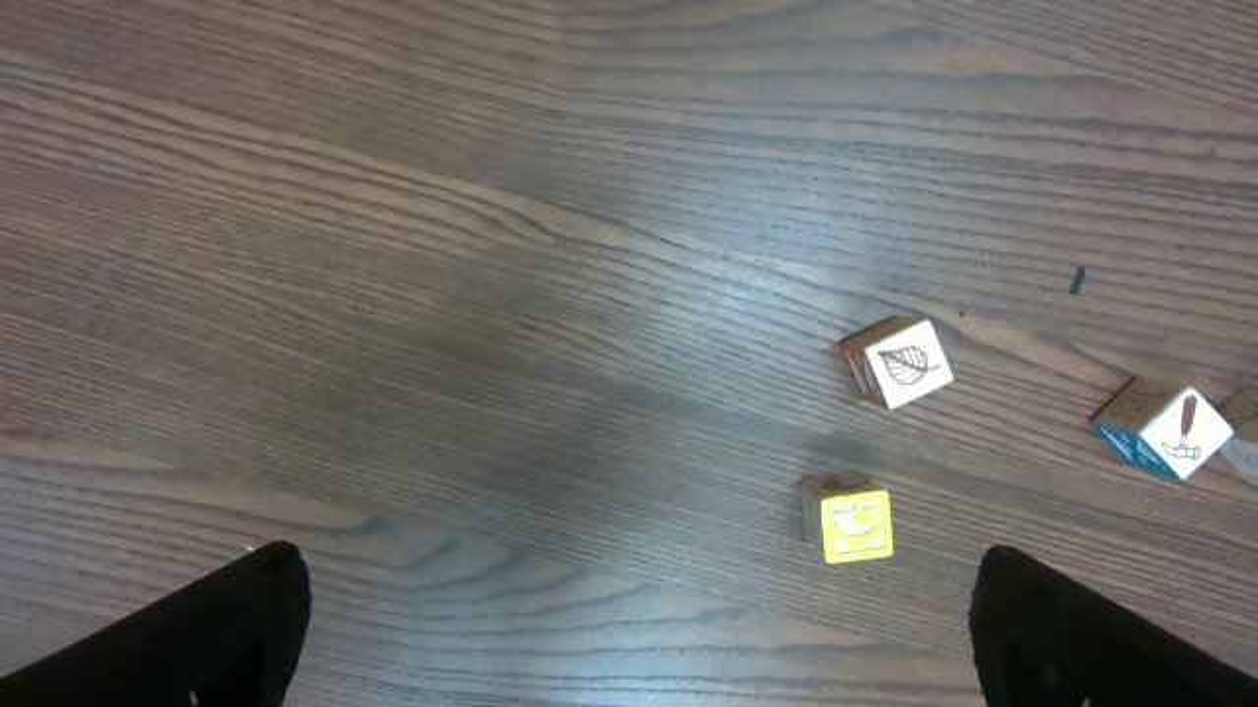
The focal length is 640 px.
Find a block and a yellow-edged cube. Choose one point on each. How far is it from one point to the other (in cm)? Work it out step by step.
Block: pixel (1160, 423), depth ≈ 27.4 cm
Yellow-edged cube: pixel (846, 499), depth ≈ 27.3 cm
Difference across the image ≈ 14.1 cm
Depth difference = 27.4 - 27.3 = 0.1 cm
Straight-line distance = sqrt(difference across the image^2 + depth difference^2) = sqrt(14.1^2 + 0.1^2) = 14.1 cm
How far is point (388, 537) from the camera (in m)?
0.30
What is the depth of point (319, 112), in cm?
28.4
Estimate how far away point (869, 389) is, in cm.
28.6
